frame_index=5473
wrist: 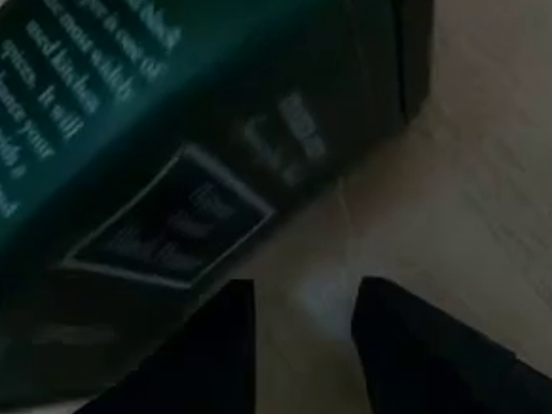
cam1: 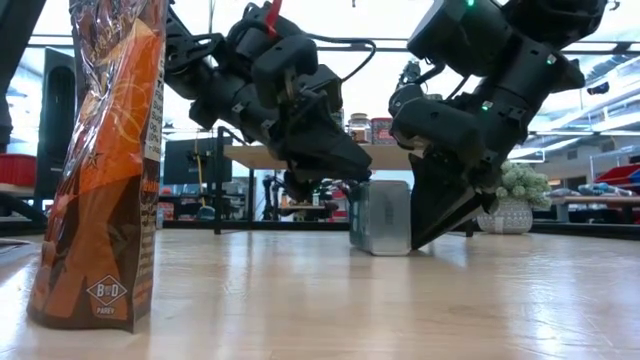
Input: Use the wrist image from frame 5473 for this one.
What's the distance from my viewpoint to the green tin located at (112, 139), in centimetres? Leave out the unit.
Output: 6.1
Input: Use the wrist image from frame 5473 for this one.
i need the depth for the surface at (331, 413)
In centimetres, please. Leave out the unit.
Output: 9.9
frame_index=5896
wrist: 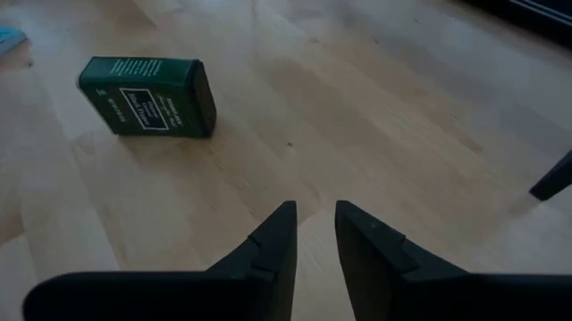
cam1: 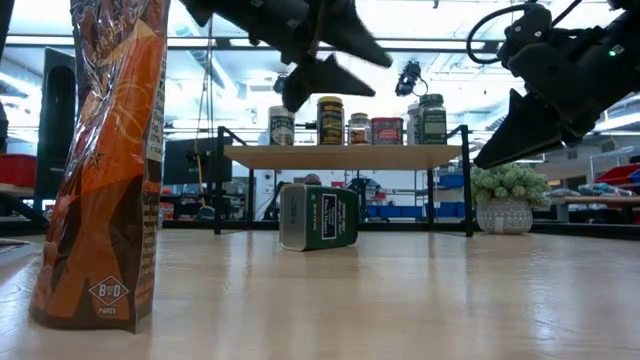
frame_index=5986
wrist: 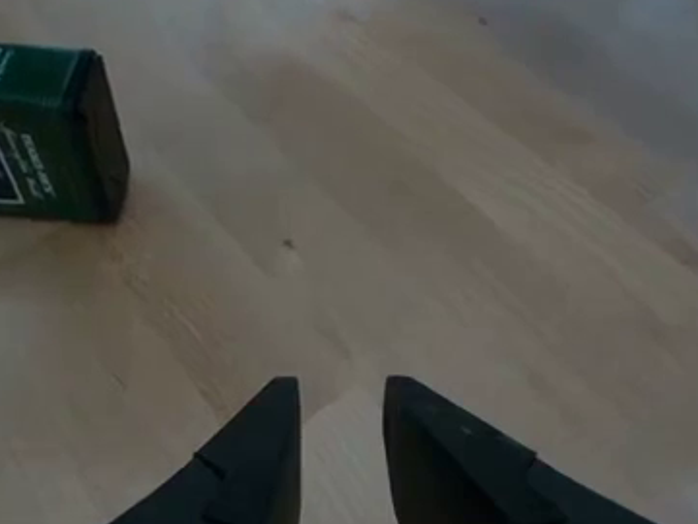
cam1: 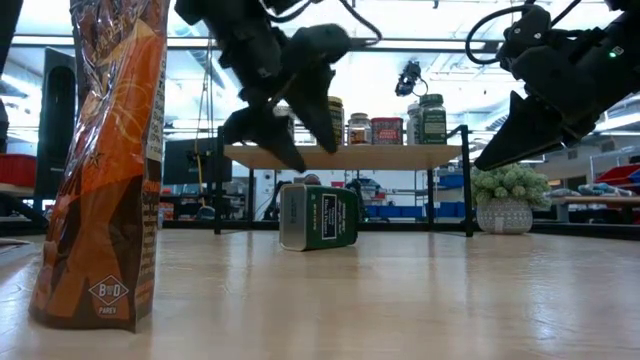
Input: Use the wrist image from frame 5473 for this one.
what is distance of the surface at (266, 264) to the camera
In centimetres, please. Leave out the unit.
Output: 10.5
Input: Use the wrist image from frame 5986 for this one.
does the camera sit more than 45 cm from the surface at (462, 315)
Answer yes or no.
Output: no
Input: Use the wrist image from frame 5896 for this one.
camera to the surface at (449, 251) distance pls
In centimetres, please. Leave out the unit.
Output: 18.6
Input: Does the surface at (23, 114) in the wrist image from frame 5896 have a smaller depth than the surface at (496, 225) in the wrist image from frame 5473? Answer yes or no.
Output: no
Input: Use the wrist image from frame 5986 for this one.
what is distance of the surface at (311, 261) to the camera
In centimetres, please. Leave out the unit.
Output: 23.0
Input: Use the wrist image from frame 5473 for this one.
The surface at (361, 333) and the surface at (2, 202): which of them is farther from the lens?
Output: surface at (361, 333)
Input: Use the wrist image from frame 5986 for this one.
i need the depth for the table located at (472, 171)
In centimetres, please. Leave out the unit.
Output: 26.6
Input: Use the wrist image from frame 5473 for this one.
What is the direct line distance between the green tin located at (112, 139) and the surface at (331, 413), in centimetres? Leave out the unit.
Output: 6.1
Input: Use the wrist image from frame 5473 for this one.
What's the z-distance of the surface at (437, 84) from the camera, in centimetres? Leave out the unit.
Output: 10.4
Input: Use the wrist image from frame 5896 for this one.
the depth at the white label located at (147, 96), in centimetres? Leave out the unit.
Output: 20.4
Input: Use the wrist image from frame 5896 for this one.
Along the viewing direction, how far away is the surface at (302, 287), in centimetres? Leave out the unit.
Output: 17.4
